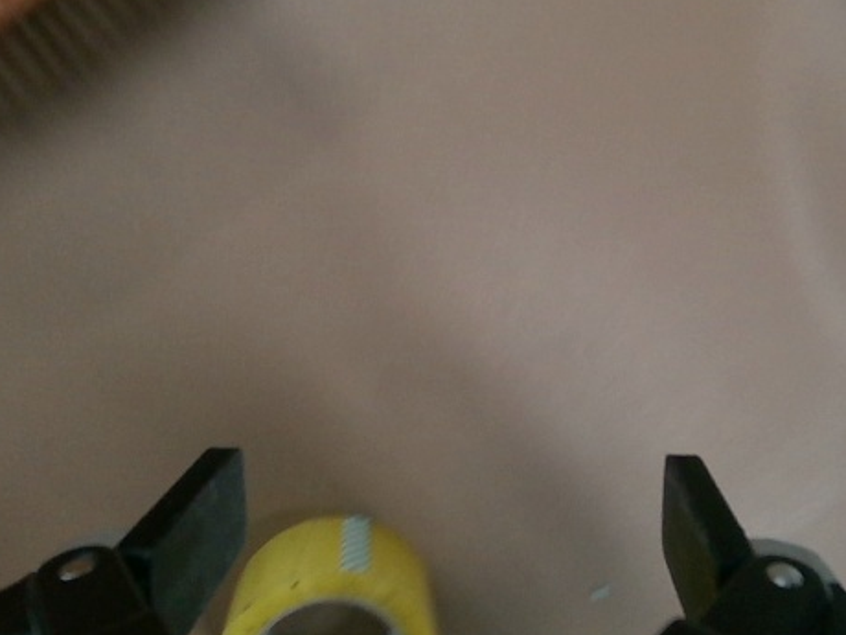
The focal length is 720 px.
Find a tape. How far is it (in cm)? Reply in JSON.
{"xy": [337, 588], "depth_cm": 34.6}
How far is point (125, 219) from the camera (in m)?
0.353
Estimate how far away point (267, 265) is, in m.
0.369
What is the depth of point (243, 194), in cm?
36.2
